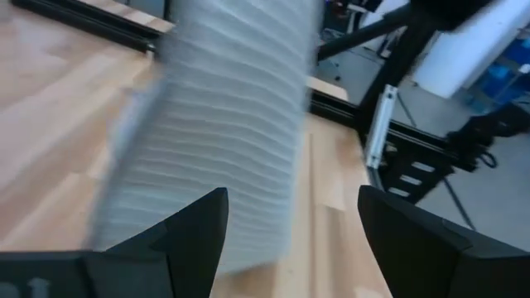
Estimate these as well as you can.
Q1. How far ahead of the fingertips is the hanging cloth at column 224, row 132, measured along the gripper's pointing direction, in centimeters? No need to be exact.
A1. 4 cm

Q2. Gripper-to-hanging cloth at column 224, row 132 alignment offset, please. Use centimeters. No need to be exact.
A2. left by 3 cm, up by 2 cm

